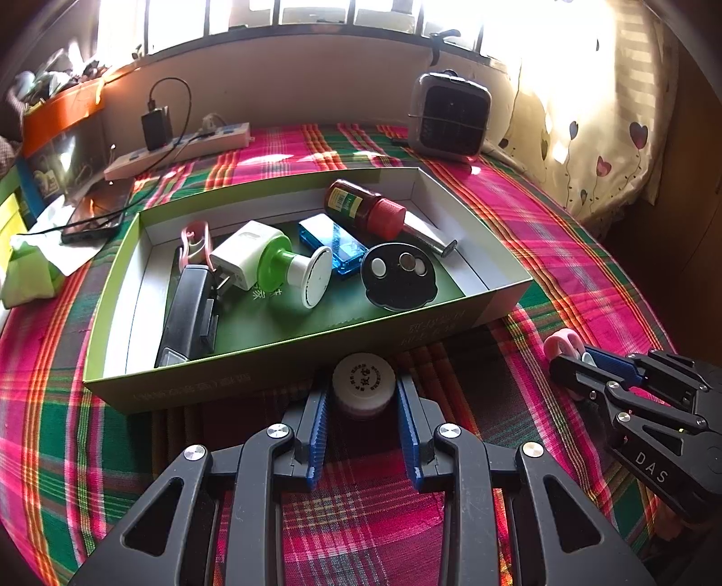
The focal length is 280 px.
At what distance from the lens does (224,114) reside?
0.399m

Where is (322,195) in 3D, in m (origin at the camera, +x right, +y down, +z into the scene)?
(-0.030, -0.088, 0.207)

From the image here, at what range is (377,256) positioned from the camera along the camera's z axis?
0.508ft

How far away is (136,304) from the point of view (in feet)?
0.462

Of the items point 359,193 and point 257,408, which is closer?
point 257,408

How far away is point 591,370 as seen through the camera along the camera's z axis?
0.373 ft

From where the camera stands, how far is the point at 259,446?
0.226ft

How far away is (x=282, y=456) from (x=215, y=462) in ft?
0.070

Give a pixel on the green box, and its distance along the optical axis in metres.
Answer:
(289, 347), 0.101 metres

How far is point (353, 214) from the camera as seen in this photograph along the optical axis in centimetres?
18.7

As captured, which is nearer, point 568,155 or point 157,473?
point 157,473

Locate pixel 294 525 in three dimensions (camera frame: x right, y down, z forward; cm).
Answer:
(-2.7, 8.9, 8.5)

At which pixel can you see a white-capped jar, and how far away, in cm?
(363, 377), 11.4 cm

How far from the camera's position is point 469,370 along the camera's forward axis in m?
0.141

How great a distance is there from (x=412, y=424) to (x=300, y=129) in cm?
49.5

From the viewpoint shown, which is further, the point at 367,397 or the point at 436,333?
the point at 436,333

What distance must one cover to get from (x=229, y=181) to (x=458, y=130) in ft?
1.022

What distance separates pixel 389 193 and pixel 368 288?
0.127 m

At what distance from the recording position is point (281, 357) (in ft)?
0.341
